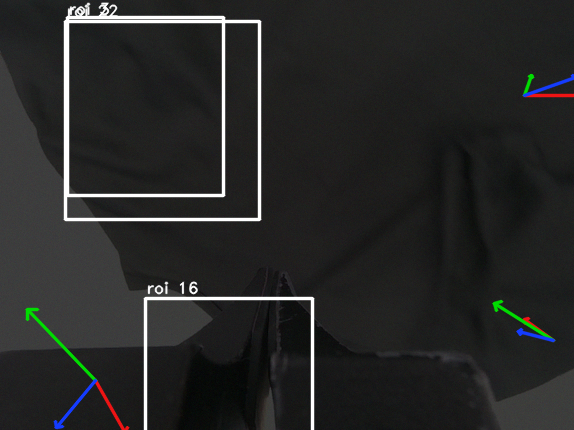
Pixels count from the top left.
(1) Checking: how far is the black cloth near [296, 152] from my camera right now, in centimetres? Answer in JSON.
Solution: {"answer_cm": 19.0}
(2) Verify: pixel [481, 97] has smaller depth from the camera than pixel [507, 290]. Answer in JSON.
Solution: {"answer": true}
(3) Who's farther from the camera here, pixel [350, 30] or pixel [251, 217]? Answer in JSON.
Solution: {"answer": "pixel [251, 217]"}
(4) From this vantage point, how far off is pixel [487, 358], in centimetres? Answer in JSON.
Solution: {"answer_cm": 21.1}
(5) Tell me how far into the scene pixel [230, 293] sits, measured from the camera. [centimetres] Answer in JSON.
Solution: {"answer_cm": 24.0}
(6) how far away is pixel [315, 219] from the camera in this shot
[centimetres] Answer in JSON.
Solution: {"answer_cm": 20.3}
